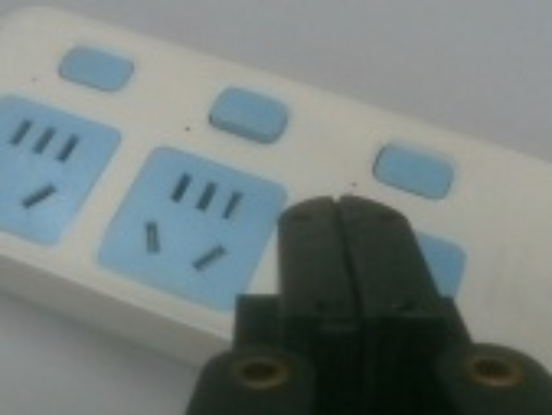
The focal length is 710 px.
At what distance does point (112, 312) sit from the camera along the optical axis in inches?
6.25

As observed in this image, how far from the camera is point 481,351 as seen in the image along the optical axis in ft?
0.251

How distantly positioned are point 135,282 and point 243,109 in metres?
0.051

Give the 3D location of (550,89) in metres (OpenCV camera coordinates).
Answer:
(0.087, -0.037, 0.224)

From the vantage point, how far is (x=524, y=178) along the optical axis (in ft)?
0.559

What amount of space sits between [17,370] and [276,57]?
12.1 cm

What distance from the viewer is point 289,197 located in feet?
0.539

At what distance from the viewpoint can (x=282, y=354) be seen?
77 millimetres

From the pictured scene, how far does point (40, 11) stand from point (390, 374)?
6.03 inches

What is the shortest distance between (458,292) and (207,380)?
3.68 inches

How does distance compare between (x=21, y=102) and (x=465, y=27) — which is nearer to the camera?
(x=21, y=102)

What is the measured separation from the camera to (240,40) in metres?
0.229

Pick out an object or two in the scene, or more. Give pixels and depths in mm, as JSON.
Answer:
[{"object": "power strip", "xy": [236, 200], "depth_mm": 163}]

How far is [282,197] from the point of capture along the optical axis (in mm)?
164

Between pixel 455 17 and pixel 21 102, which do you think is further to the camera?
pixel 455 17

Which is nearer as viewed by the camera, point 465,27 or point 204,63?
point 204,63

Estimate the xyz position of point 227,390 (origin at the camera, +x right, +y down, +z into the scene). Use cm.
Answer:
(-0.5, 1.8, 7.1)

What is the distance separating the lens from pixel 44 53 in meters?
0.184
